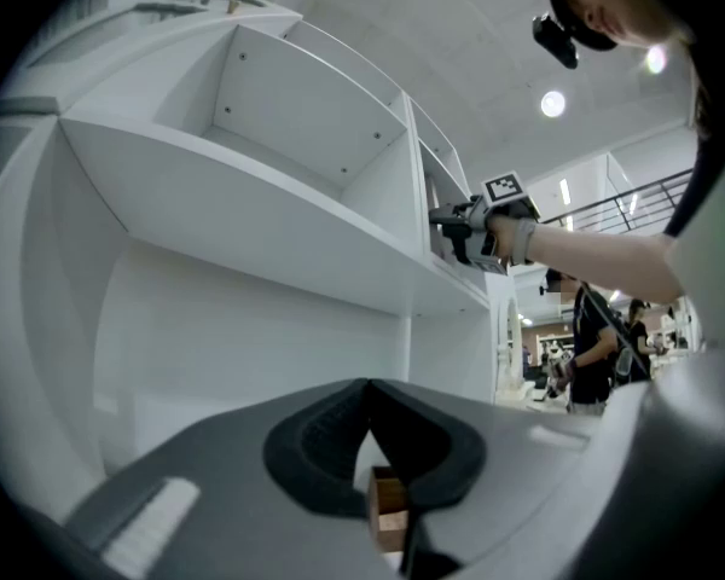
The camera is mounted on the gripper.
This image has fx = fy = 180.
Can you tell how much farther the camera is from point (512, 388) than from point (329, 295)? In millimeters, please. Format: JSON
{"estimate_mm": 637}
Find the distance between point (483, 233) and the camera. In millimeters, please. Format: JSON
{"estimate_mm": 258}
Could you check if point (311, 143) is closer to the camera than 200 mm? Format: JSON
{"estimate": false}
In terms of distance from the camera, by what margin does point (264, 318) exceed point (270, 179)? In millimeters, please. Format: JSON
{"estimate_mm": 209}
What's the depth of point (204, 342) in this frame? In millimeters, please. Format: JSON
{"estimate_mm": 251}
